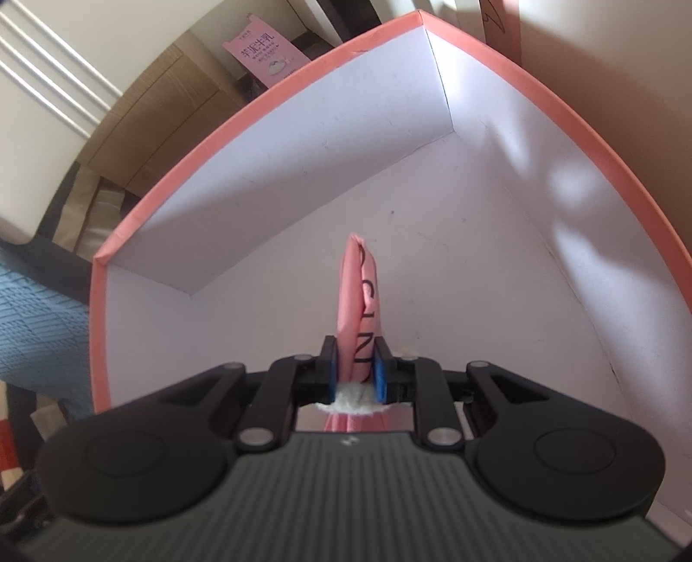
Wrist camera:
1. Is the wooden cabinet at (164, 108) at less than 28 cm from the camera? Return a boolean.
false
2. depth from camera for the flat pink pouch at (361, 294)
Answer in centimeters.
12.7 cm
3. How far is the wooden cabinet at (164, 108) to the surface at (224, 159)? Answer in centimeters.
66.0 cm
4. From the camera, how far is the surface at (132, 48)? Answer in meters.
0.124 m
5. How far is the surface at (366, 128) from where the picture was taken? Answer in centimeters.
21.9 cm
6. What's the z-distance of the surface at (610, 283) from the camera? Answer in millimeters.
124 mm
